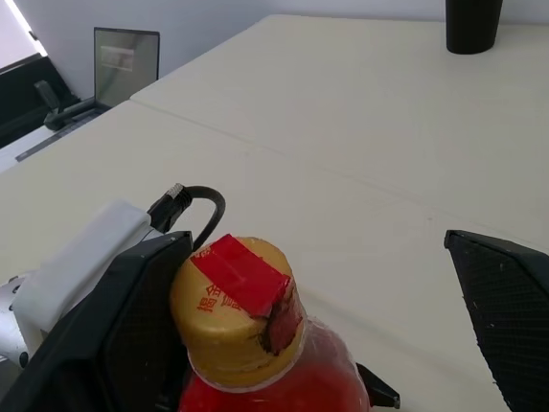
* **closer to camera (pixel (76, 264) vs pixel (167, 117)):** pixel (76, 264)
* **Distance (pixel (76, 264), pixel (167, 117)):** 55.5 cm
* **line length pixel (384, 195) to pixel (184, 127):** 34.7 cm
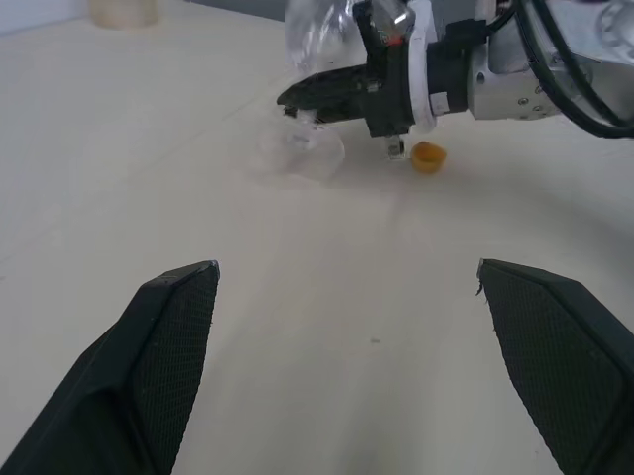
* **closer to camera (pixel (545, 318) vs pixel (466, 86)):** pixel (545, 318)
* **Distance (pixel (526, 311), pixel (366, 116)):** 23.7 cm
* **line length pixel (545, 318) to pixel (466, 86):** 22.7 cm
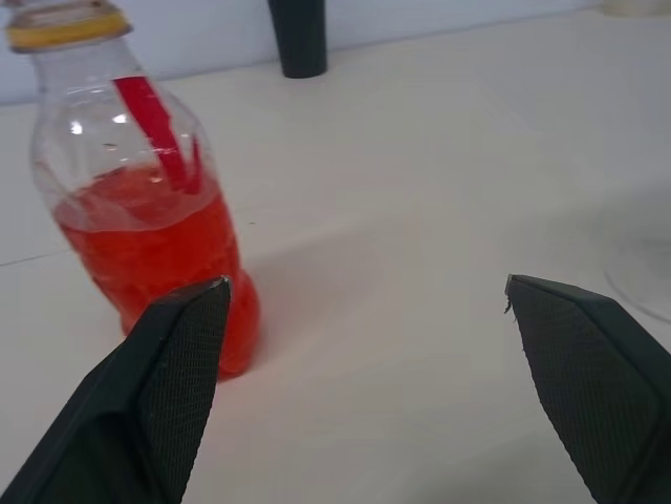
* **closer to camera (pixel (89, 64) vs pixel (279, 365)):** pixel (89, 64)
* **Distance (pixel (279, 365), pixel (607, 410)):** 16.8 cm
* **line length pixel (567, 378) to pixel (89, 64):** 15.1 cm
